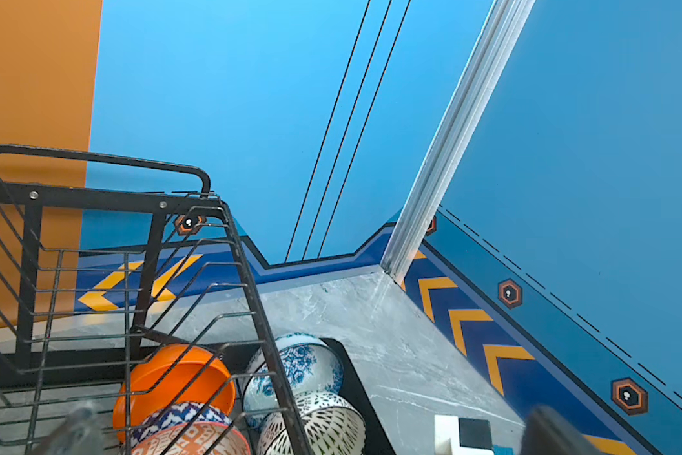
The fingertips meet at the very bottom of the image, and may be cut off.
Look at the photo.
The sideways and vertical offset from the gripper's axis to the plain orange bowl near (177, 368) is 13 cm left and 25 cm down.
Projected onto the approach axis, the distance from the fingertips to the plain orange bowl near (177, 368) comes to 24 cm.
